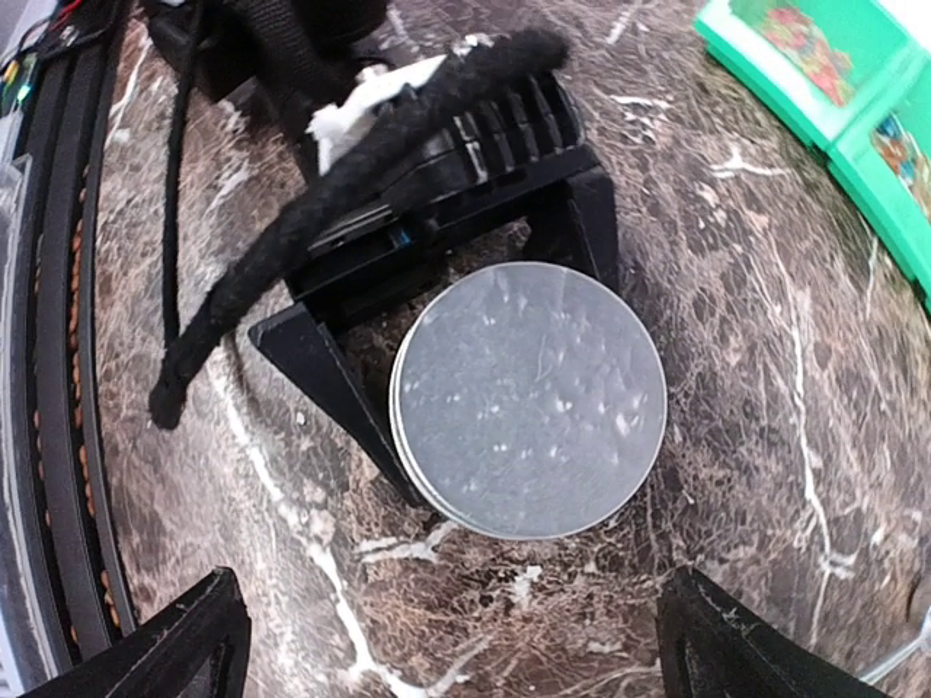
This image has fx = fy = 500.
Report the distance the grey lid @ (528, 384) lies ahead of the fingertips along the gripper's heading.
Roughly 64 mm ahead of the tips.

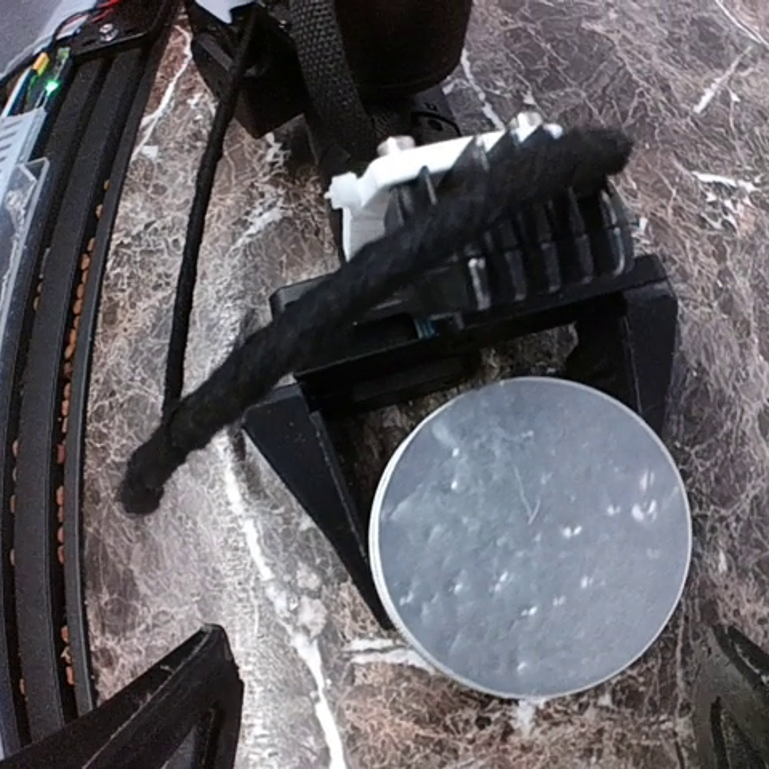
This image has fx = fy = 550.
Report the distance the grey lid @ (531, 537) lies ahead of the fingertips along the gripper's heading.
Roughly 39 mm ahead of the tips.

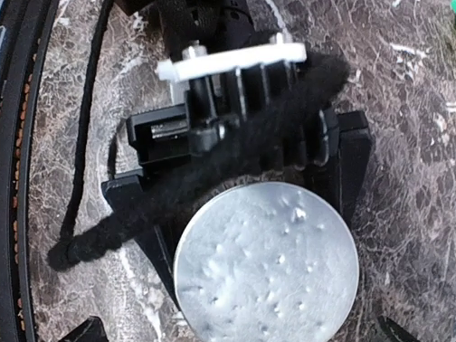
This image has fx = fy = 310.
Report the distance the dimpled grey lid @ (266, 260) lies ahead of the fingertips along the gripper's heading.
Roughly 38 mm ahead of the tips.

